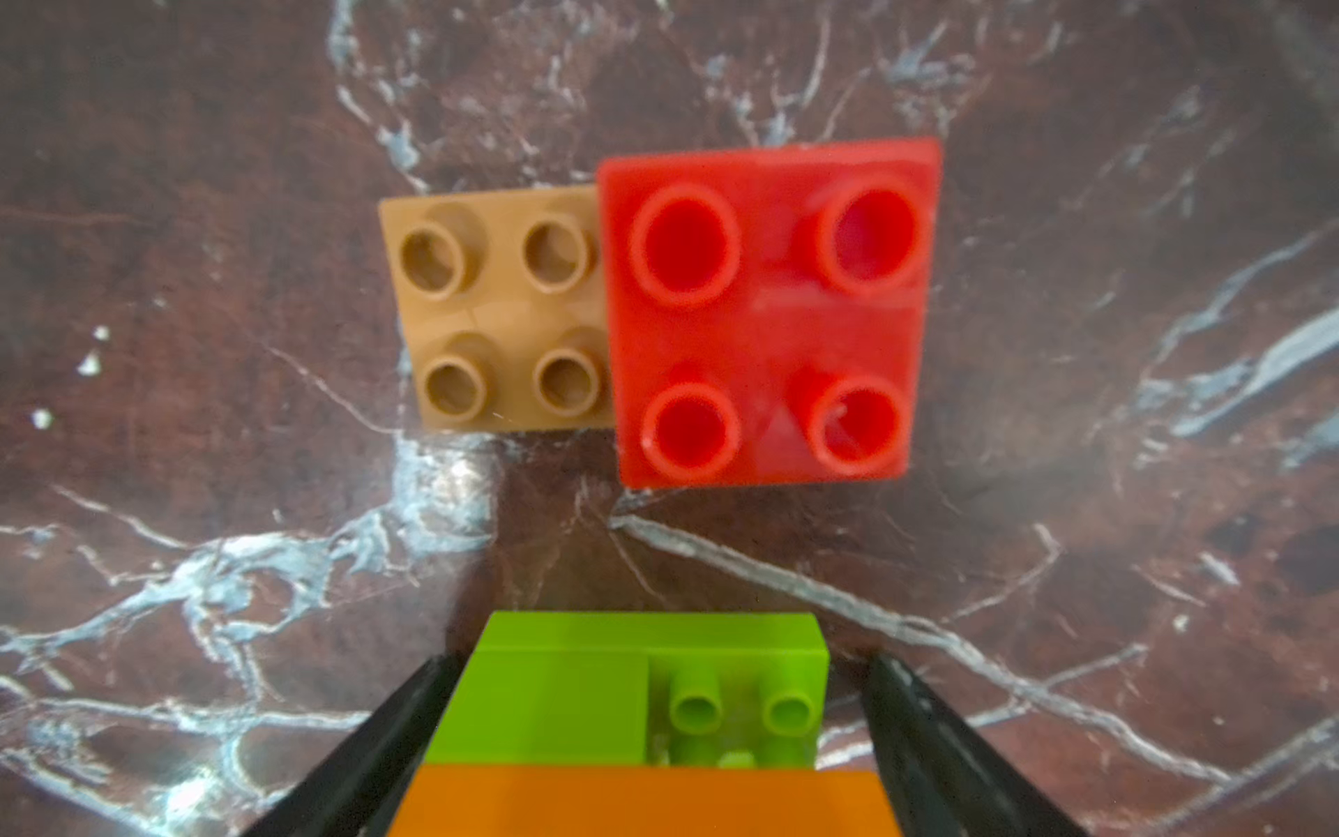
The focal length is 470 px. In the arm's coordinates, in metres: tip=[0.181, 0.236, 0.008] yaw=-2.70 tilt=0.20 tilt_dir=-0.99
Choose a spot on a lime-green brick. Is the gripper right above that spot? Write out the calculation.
Lime-green brick: pixel (565, 697)
Going straight down, the gripper lands at: (661, 679)
Error right in the image ≈ -0.015 m
Error up in the image ≈ 0.012 m, ignoring height (the point only appears below the landing spot because of the viewpoint)
Image right, in the arm's axes = (cos(yaw), sin(yaw)) = (cos(-2.70), sin(-2.70)) = (-0.904, -0.427)
Image up, in the arm's axes = (-sin(yaw), cos(yaw)) = (0.427, -0.904)
Move = error right · image right + error up · image up = -0.015 · (-0.904, -0.427) + 0.012 · (0.427, -0.904) = (0.019, -0.004) m
Goal = tip + move = (0.181, 0.236) + (0.019, -0.004) = (0.200, 0.232) m
Distance to move = √(0.019² + (-0.004)²) = 0.019 m
Lined up (within 0.02 m)? 0.019 < 0.02, so yes
